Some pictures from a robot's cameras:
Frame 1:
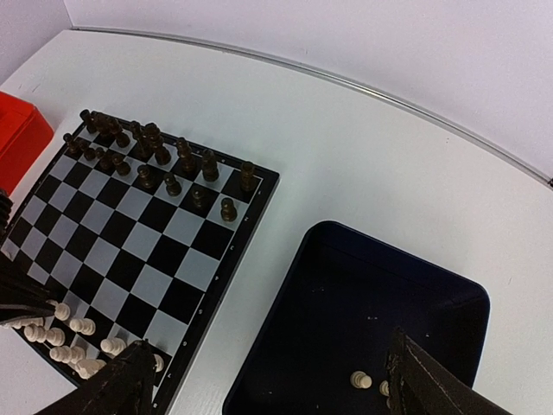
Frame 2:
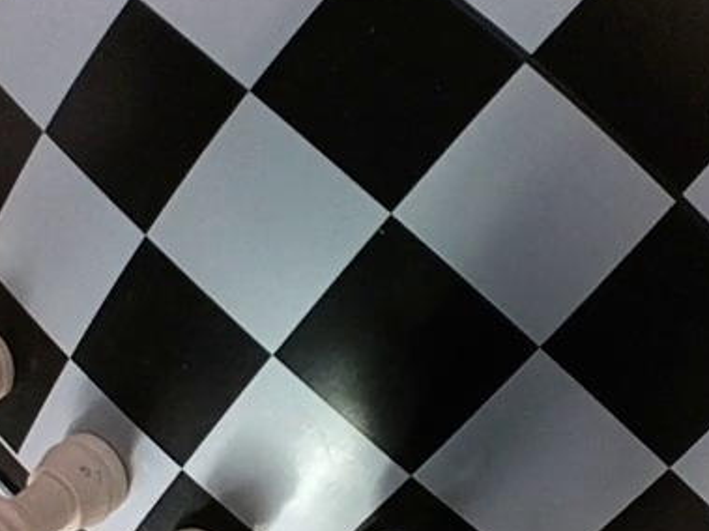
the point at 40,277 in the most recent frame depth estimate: 12 cm.
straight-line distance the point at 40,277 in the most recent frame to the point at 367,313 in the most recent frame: 7 cm.
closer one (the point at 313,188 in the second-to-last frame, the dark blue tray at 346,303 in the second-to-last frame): The dark blue tray at 346,303 in the second-to-last frame.
